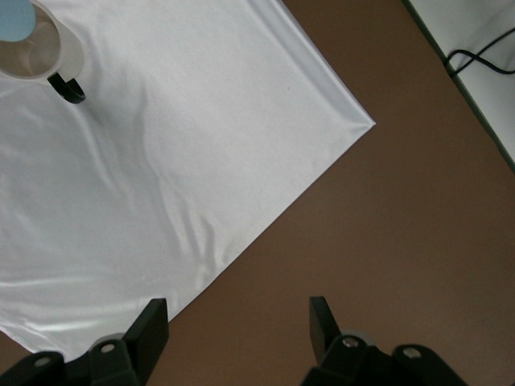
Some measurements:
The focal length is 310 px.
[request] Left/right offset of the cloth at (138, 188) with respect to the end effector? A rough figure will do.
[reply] Probably 18 cm left.
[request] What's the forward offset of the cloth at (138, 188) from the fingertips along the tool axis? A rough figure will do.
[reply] Estimated 35 cm.
